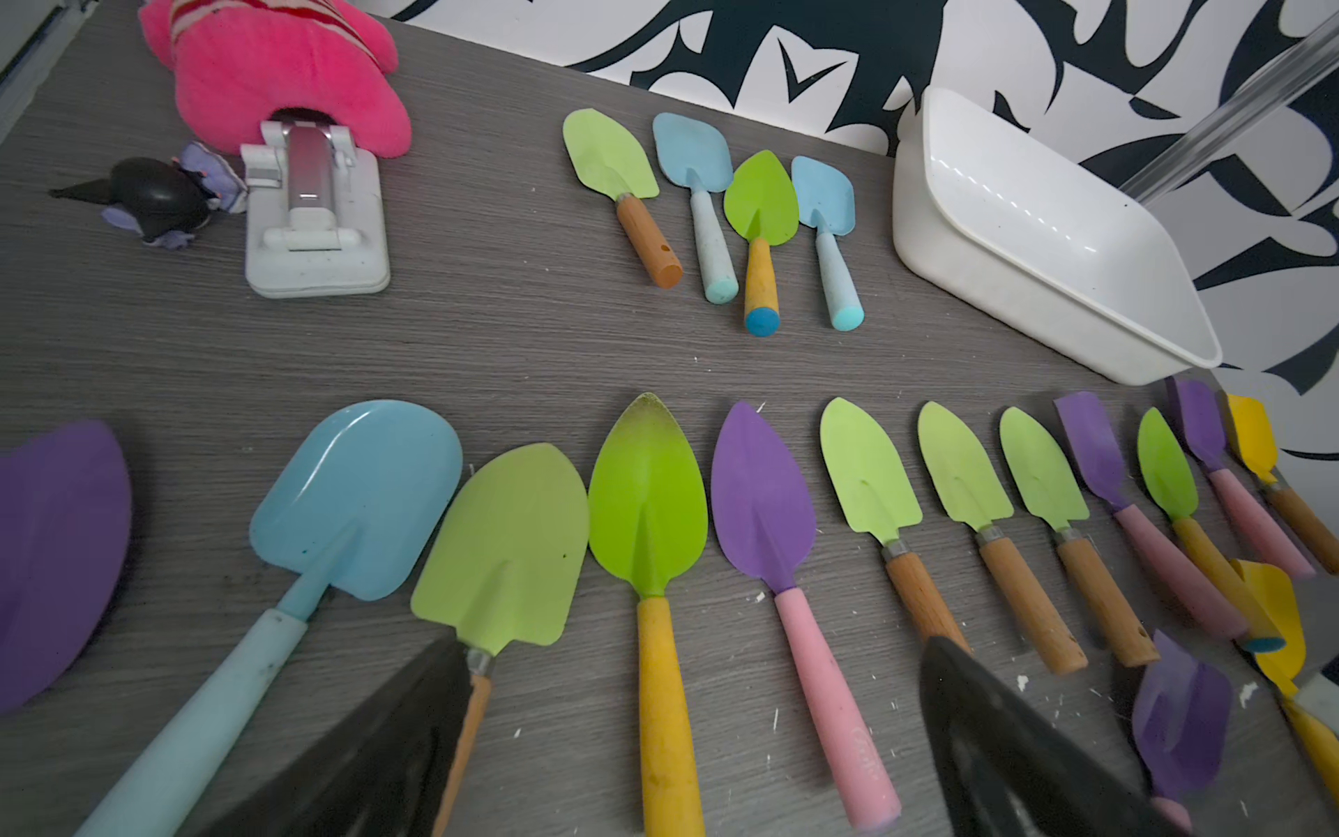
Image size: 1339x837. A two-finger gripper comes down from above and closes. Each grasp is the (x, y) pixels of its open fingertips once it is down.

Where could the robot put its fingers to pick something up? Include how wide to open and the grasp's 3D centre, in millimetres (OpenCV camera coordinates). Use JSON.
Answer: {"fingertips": [[895, 518], [916, 651]], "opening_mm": 76, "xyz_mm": [143, 108, 301]}

